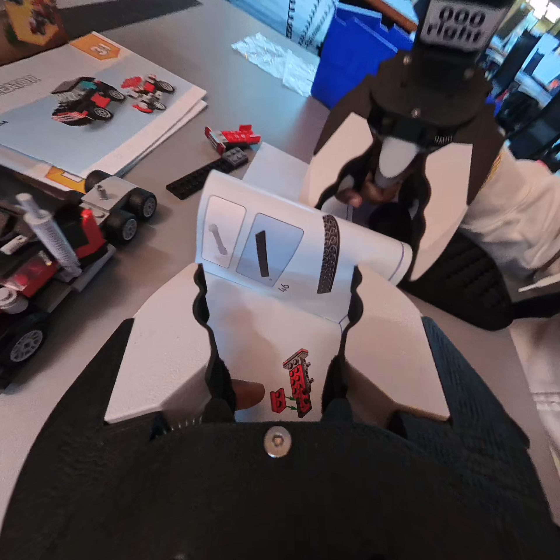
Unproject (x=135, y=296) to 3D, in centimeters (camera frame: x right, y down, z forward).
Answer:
(-8.9, 1.0, 14.6)

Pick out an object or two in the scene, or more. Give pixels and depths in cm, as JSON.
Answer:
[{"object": "open instruction booklet", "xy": [272, 327], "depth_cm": 16.7}, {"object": "table", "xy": [242, 75], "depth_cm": 34.7}, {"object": "upright red-and-black lego truck", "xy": [60, 251], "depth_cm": 10.0}]

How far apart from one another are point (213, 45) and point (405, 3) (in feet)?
6.337

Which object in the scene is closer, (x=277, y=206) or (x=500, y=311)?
(x=277, y=206)

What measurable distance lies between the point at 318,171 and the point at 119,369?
0.520ft

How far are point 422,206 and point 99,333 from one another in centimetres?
21.0

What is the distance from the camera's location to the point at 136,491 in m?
0.043

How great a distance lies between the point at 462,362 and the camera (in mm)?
70

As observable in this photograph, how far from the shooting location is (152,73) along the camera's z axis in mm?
262

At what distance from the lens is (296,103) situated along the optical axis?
0.365 metres

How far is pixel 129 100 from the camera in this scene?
9.04 inches

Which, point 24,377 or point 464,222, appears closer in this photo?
point 24,377

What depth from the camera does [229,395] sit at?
0.426 feet

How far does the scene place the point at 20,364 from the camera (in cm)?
11.0

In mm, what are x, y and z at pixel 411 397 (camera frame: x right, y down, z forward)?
(34, 31, 61)

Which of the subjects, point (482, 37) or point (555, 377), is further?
point (555, 377)

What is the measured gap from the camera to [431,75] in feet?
0.519

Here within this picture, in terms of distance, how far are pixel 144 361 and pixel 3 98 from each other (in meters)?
0.258
